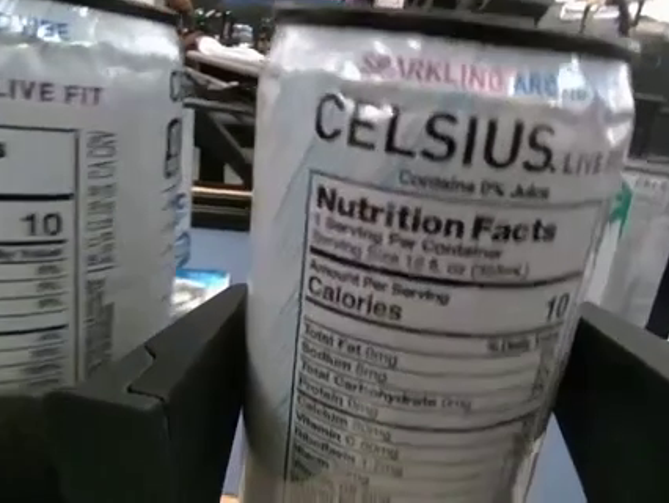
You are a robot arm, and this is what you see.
Q1. Is the can at (11,93) located on the left relative to the gripper in this image?
a. Yes
b. No
A1. a

Q2. To aim straight at the can at (11,93), how far up or down in the gripper frame should the gripper travel?
a. 1.9 inches down
b. 1.9 inches up
A2. b

